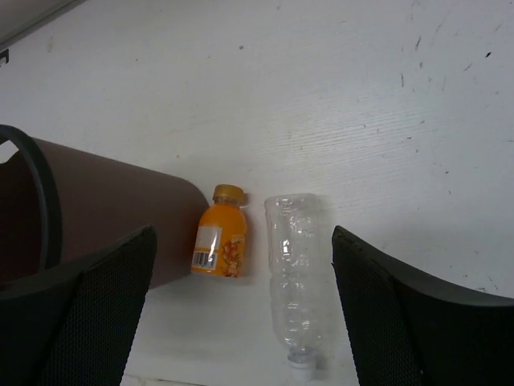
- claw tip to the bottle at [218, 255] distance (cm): 23
